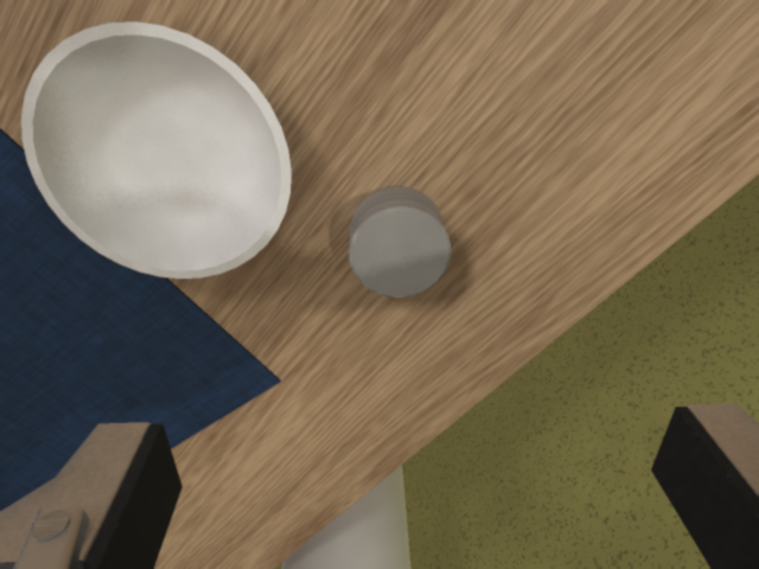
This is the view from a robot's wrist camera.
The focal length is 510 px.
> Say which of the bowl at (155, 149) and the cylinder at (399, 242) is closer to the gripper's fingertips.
the cylinder
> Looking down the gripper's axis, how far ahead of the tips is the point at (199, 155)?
~3.9 inches
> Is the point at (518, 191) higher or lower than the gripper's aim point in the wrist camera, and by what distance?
0.6 inches up
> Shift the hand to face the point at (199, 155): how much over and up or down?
2.5 inches left; 1.1 inches up
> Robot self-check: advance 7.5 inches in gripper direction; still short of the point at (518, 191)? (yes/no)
no
